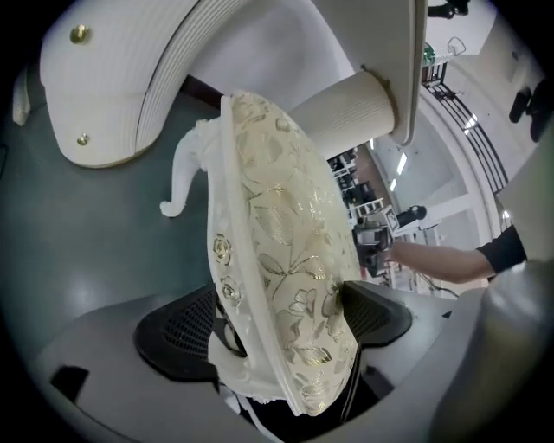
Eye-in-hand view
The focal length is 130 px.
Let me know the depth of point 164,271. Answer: Approx. 29.0 centimetres.
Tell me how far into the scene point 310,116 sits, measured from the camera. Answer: Approx. 42.4 centimetres.
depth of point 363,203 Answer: Approx. 513.1 centimetres.
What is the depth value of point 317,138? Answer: Approx. 46.4 centimetres.
